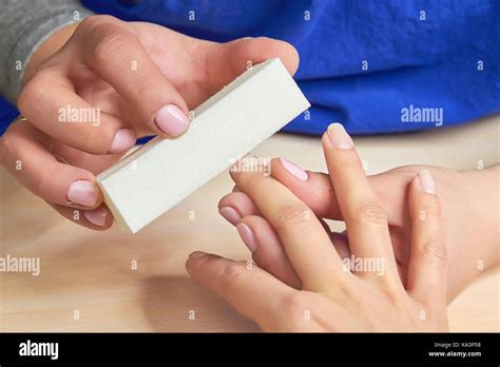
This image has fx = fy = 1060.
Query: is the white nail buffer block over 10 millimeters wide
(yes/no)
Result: Yes
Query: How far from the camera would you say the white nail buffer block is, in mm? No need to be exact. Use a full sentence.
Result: The distance between the lens and the white nail buffer block is 441 millimeters.
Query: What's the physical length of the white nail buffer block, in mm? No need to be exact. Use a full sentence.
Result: The longest visible dimension of the white nail buffer block is 92 millimeters.
